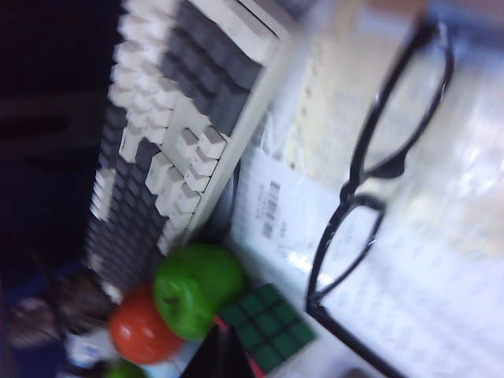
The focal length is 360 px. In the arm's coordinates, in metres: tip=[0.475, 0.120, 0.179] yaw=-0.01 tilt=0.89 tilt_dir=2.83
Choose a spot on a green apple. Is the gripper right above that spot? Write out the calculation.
Green apple: pixel (198, 287)
Going straight down, the gripper lands at: (443, 214)
Gap right in the picture ≈ -0.149 m
Gap up in the picture ≈ -0.098 m
Picture right, in the arm's axes = (cos(yaw), sin(yaw)) = (cos(-0.01), sin(-0.01)) = (1.000, -0.010)
Picture up, in the arm's axes = (-sin(yaw), cos(yaw)) = (0.010, 1.000)
Move = gap right · picture right + gap up · picture up = -0.149 · (1.000, -0.010) + (-0.098) · (0.010, 1.000) = (-0.150, -0.097) m
New position = tip + move = (0.475, 0.120) + (-0.150, -0.097) = (0.325, 0.023) m
Length of the move = √((-0.150)² + (-0.097)²) = 0.179 m
Lined up (within 0.02 m)? 0.179 ≥ 0.02, so no
